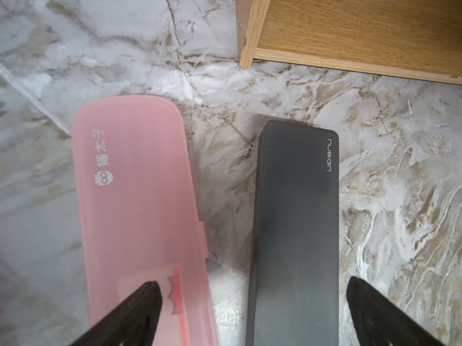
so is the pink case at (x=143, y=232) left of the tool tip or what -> yes
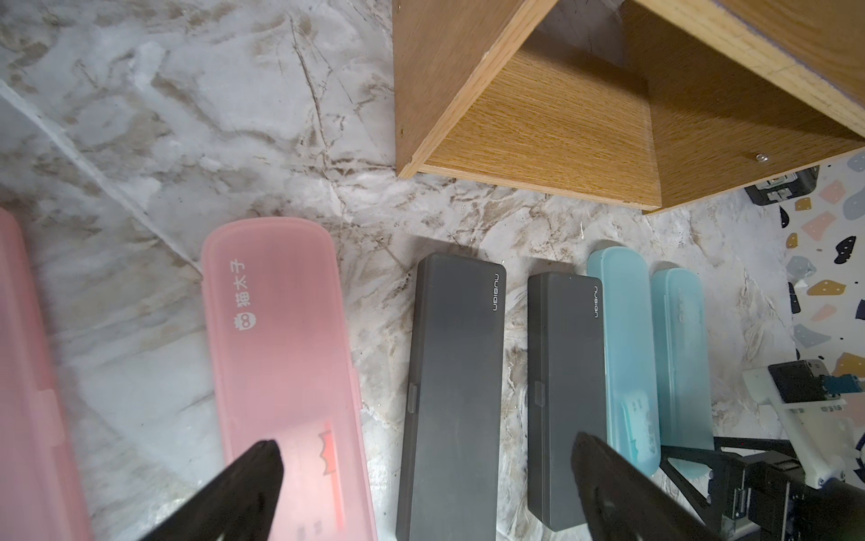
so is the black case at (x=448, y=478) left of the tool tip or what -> no
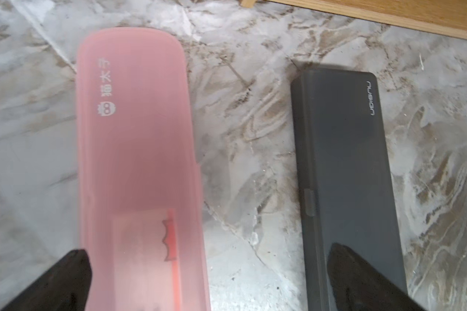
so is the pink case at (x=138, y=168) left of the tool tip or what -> yes
